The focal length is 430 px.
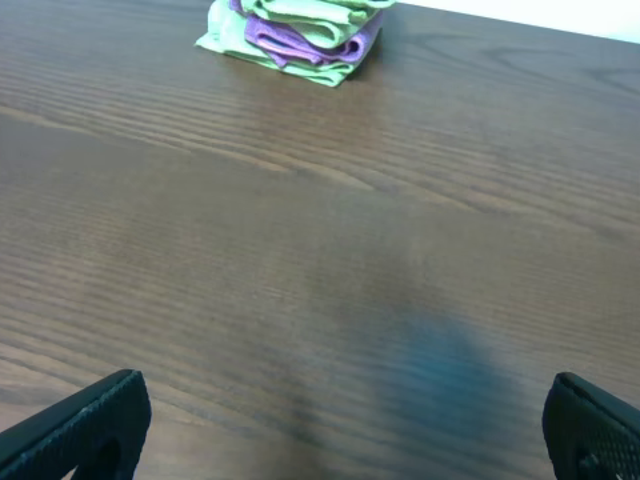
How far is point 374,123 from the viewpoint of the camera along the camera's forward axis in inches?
14.44

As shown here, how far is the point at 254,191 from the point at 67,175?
0.425ft

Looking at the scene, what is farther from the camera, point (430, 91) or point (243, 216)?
point (430, 91)

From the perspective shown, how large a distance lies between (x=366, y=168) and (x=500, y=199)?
0.336 ft

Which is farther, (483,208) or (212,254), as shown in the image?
(483,208)

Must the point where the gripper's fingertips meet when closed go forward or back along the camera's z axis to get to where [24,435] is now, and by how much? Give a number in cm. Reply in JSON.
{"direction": "back", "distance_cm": 2.9}

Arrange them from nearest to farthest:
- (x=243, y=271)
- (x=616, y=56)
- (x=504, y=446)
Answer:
(x=504, y=446) → (x=243, y=271) → (x=616, y=56)

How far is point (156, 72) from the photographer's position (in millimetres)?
400

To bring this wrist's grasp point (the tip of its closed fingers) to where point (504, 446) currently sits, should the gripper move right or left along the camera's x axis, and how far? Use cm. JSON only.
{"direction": "right", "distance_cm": 8.4}

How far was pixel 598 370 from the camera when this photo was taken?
0.748 feet

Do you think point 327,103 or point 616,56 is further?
point 616,56

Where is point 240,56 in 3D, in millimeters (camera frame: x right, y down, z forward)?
(-76, -177, 422)

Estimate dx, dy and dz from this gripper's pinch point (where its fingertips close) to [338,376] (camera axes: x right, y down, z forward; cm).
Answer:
(0.5, 3.6, 12.7)

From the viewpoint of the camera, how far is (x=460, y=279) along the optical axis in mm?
265

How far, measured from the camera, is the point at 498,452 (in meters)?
0.200

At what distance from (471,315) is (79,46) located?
0.430 m

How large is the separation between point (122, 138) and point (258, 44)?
145mm

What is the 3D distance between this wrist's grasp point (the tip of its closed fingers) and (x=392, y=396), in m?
0.133

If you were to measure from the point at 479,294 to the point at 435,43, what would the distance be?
32.9cm

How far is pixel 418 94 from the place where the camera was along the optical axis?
40.0cm

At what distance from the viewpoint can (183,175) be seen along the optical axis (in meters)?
0.314

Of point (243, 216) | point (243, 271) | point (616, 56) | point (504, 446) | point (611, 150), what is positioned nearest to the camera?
point (504, 446)

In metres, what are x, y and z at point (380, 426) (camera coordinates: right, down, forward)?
(0.029, 0.090, 0.207)

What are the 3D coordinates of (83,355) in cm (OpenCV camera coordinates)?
(-12.0, 5.9, 22.5)

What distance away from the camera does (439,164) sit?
0.335 m

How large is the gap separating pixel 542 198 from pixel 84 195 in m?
0.324

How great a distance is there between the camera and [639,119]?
0.393 meters
